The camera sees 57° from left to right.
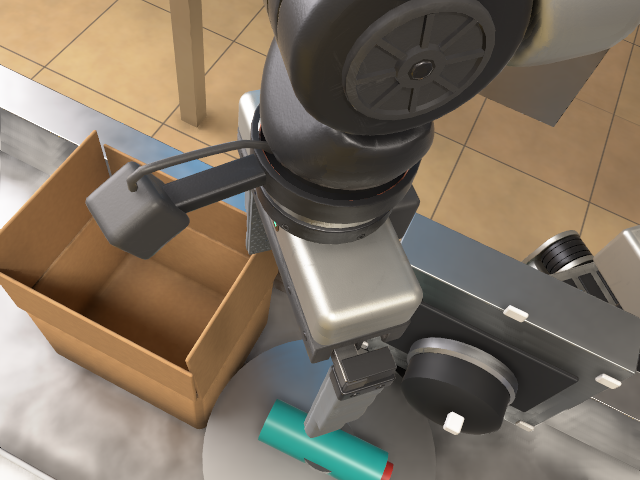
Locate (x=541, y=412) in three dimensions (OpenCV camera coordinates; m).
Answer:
(0.208, 0.162, 0.558)

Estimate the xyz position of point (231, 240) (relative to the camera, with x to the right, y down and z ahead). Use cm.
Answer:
(-8.2, 0.0, 55.1)

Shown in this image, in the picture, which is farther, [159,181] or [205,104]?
[205,104]

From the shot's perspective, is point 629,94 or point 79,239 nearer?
point 79,239

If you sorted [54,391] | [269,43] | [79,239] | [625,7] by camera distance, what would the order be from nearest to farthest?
1. [625,7]
2. [79,239]
3. [54,391]
4. [269,43]

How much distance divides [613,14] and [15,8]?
2.342 meters

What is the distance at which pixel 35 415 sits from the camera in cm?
57.9

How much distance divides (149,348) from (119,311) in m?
0.054

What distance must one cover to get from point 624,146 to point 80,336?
6.992 ft

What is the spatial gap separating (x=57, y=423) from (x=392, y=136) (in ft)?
1.707

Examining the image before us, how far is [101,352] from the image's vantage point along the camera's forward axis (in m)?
0.506

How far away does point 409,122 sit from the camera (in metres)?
0.185

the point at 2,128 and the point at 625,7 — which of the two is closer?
the point at 625,7

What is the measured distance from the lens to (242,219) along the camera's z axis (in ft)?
1.675

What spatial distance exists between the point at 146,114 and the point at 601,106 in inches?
64.62

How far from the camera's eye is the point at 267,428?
518 millimetres

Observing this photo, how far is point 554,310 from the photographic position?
0.461 m

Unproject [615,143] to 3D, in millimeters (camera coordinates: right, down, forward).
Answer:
(1060, -346, 2135)

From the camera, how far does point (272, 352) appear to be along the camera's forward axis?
1.962 feet

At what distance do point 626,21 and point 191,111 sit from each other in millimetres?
1792

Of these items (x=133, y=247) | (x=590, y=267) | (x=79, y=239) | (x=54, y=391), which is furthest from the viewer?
(x=590, y=267)

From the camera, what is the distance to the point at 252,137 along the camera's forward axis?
23.2 centimetres

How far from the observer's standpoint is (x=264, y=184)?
232 millimetres
